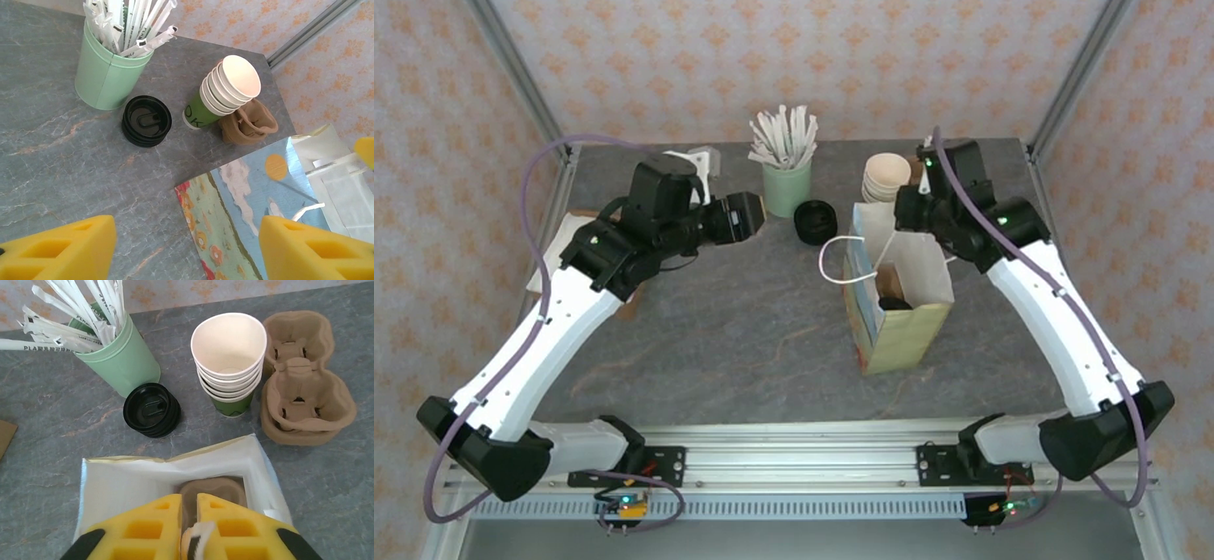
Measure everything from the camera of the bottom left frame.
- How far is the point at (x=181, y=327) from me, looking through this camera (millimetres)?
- The point at (x=181, y=327) is at a depth of 515 millimetres.
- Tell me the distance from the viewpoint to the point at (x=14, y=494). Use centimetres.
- The estimated depth of the point at (x=14, y=494) from the camera is 45.4 centimetres.
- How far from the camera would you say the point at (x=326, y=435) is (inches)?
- From where the picture was taken, the point at (x=326, y=435) is about 11.7 inches away.
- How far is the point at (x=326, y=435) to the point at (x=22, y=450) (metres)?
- The estimated distance from the point at (x=22, y=450) to the point at (x=326, y=435) is 0.574 metres.
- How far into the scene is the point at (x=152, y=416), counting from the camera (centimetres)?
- The camera sees the point at (x=152, y=416) at a depth of 40.1 centimetres.
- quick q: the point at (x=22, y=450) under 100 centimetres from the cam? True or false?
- True.
